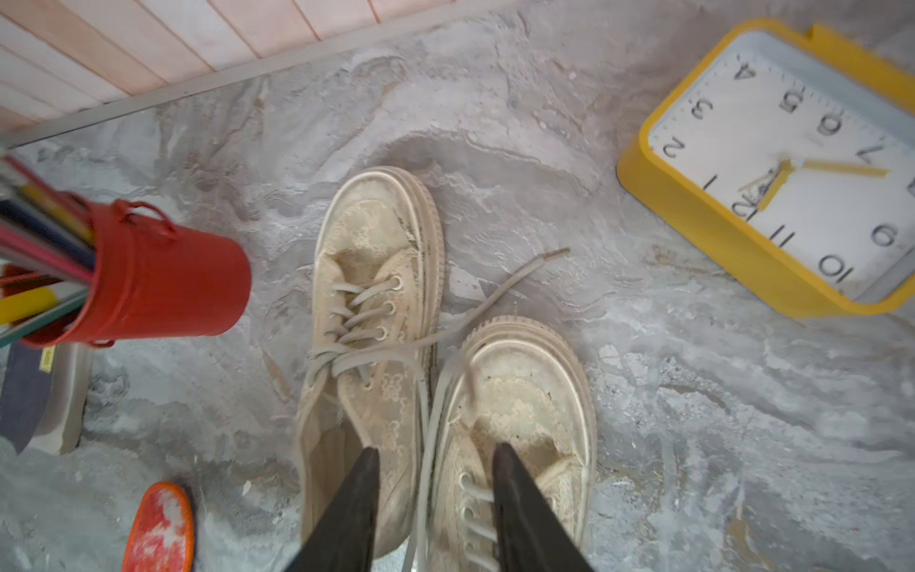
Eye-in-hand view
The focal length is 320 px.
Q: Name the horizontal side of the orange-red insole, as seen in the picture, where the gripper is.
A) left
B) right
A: B) right
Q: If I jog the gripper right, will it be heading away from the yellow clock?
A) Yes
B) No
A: B) No
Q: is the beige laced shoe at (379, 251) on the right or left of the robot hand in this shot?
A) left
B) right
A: A) left
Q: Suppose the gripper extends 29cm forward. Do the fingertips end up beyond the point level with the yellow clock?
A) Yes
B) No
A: A) Yes
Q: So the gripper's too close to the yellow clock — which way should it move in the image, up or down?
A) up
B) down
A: B) down
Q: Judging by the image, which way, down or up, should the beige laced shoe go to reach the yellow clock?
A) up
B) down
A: A) up
